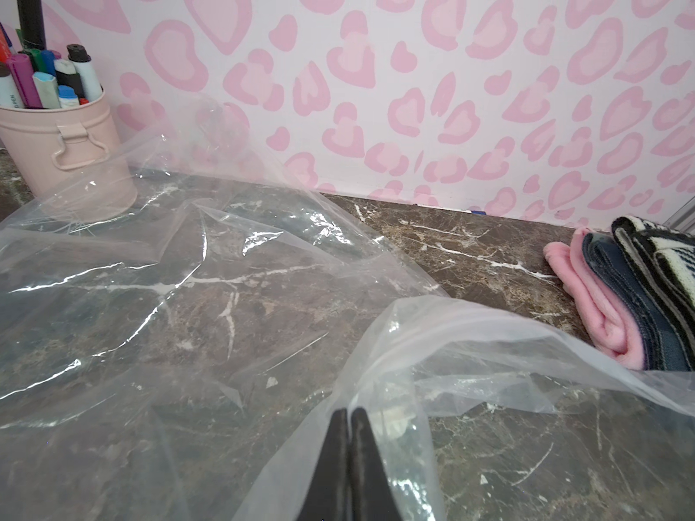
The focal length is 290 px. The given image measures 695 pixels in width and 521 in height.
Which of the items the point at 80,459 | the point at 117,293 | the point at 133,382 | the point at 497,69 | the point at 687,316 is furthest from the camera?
the point at 497,69

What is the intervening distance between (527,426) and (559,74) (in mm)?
436

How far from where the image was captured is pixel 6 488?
179mm

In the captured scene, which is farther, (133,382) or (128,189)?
(128,189)

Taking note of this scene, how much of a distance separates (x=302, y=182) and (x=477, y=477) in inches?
16.37

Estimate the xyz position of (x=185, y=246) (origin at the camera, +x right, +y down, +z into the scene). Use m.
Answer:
(-0.182, -0.015, 0.331)

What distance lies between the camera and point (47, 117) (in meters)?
0.25

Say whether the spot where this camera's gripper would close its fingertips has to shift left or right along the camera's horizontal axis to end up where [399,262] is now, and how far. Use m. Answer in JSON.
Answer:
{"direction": "right", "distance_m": 0.069}

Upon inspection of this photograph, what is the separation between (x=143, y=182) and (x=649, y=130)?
0.78 metres

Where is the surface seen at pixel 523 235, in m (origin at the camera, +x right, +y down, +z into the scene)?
(0.305, -0.040, 0.502)

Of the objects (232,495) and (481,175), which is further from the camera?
(481,175)

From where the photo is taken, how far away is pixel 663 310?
1.066ft

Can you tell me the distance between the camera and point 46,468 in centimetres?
18.8

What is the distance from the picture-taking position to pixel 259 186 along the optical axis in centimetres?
43.7

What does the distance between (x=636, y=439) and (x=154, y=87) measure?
66.3 centimetres

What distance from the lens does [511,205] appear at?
551mm

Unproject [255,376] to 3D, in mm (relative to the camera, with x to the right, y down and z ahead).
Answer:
(-79, 94, 252)

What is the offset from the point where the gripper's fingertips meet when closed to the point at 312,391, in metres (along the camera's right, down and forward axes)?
(-0.031, 0.057, 0.158)

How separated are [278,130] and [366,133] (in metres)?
0.13

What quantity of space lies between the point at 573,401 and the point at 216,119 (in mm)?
538

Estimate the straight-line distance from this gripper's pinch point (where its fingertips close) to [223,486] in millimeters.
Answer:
165

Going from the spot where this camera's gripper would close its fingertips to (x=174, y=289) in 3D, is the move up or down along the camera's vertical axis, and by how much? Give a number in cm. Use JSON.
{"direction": "up", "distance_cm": 2.3}

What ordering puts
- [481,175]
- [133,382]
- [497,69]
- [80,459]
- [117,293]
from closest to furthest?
[80,459]
[133,382]
[117,293]
[497,69]
[481,175]

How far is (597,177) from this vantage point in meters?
0.53

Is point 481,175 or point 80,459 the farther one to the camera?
point 481,175

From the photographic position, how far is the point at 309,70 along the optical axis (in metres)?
0.38

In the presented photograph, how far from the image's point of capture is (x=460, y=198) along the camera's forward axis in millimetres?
532
